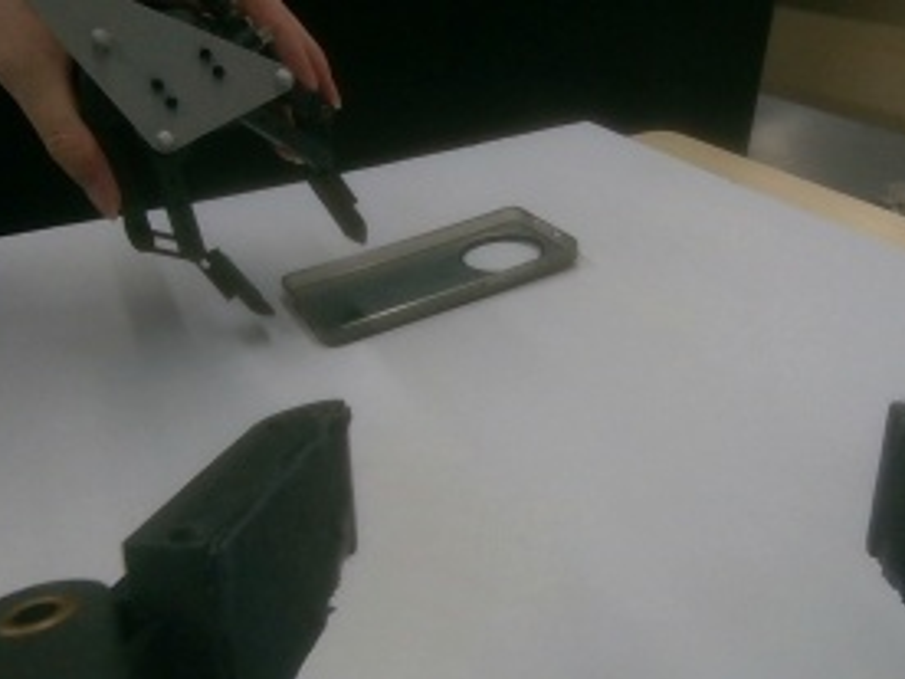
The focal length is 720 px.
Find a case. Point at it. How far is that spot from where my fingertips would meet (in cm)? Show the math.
Where the fingertips would meet: at (606, 436), depth ≈ 11.2 cm
Case: at (431, 273), depth ≈ 42.2 cm
Forward = object depth − fingertip depth = 42.2 − 11.2 = 31.0 cm
Right of the fingertips ≈ -7.9 cm
Down from the fingertips ≈ -7.8 cm
Total distance = √(forward² + right² + down²) = √(31.0² + (-7.9)² + (-7.8)²) = 32.9 cm
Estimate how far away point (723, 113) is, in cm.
143.2
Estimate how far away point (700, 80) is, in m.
1.377
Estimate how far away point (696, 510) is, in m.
0.268
